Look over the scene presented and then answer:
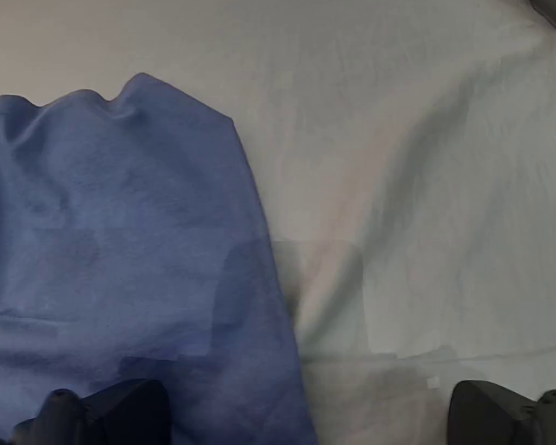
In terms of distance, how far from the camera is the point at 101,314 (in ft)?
0.263

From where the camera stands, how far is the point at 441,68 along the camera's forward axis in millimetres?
195

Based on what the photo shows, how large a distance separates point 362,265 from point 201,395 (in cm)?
7.6

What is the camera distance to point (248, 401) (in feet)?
0.234

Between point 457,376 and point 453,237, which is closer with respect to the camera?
point 457,376

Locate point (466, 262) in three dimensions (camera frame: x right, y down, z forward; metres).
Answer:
(0.084, 0.017, 0.120)

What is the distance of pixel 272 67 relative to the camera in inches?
6.94

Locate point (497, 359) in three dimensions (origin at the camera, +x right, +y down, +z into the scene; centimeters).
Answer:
(9.1, 5.7, 9.8)

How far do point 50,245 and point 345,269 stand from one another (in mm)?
108

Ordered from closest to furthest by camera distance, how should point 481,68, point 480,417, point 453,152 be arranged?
1. point 480,417
2. point 453,152
3. point 481,68

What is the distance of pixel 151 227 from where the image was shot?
0.304 ft

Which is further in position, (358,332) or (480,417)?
(358,332)

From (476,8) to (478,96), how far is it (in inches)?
11.29

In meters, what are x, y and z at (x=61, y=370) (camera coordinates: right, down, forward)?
(-0.068, 0.043, 0.073)

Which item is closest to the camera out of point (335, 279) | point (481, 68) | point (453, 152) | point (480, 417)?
point (480, 417)

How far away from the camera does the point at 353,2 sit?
24.4 centimetres

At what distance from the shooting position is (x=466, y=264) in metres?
0.119

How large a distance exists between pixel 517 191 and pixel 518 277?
0.057 metres

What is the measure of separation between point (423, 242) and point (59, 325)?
0.463 feet

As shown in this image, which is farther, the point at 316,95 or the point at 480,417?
the point at 316,95

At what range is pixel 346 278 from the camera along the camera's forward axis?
0.113 meters

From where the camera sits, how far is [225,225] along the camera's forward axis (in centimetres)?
9.4

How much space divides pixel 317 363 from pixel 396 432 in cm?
4.0
